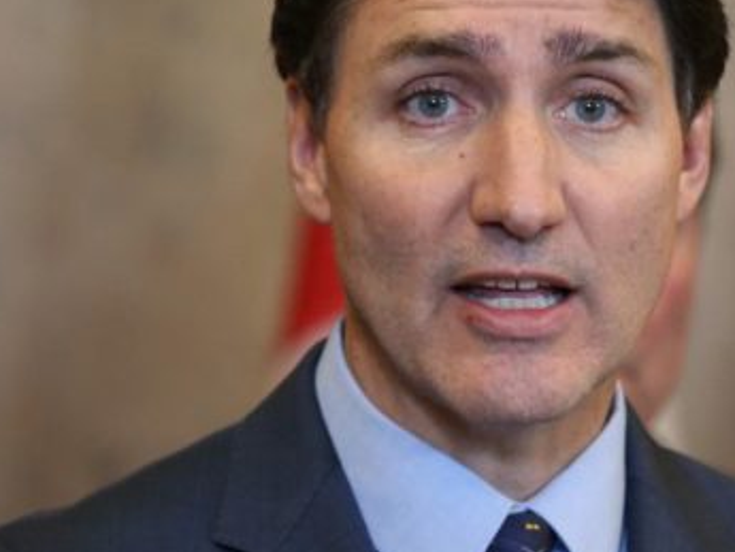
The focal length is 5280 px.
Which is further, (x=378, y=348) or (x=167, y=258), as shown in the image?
(x=167, y=258)

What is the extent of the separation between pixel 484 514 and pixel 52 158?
11.7 feet

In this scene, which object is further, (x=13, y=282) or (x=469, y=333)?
(x=13, y=282)

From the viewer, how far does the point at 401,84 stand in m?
3.97

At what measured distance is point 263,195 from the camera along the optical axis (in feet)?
25.2

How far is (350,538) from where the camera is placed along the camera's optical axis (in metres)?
3.98

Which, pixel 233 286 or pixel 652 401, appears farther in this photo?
pixel 233 286

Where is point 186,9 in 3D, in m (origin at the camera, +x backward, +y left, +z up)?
(-7.61, 0.26, 0.38)

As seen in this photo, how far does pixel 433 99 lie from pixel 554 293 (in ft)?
0.57

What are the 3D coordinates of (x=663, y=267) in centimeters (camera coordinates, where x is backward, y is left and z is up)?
(-407, -23, 1)

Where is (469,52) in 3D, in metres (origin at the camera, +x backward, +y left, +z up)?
(-3.91, -0.08, 0.17)

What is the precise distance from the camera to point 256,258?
7.69 meters

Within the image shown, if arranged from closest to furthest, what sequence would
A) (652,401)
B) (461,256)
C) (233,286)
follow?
(461,256), (652,401), (233,286)

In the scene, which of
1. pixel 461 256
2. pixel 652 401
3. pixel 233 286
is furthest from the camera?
pixel 233 286

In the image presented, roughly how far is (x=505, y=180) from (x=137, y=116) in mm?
3805

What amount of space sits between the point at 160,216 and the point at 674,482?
3280 millimetres

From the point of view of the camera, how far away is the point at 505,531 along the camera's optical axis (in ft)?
13.2

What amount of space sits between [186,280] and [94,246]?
6.2 inches

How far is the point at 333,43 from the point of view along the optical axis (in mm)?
4137

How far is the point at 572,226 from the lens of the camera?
3886mm

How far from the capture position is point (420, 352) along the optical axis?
3.93m

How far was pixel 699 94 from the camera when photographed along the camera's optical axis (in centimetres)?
428

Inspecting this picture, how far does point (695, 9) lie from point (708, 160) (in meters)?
0.35
